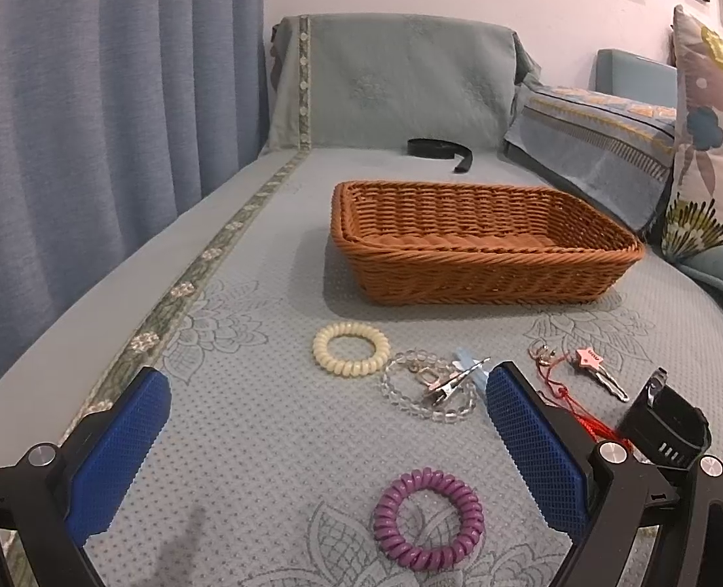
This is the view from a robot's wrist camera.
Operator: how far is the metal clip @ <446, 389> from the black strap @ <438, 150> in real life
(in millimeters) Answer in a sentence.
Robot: Taking depth into account, the black strap @ <438, 150> and the metal clip @ <446, 389> are 930 mm apart.
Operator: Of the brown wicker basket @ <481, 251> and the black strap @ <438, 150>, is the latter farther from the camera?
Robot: yes
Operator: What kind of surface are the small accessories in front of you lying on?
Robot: They are lying on a pale grey-green patterned fabric cover.
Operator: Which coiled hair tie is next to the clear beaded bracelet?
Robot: The pale yellow coiled hair tie is next to the clear beaded bracelet.
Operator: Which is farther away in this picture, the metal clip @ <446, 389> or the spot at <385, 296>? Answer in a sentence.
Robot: Depth comparison of the metal clip @ <446, 389> and the spot at <385, 296>: the farther is the spot at <385, 296>.
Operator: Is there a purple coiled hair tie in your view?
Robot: Yes, there is.
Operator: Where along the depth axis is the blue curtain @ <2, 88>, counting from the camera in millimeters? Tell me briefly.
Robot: The depth of the blue curtain @ <2, 88> is 250 mm.
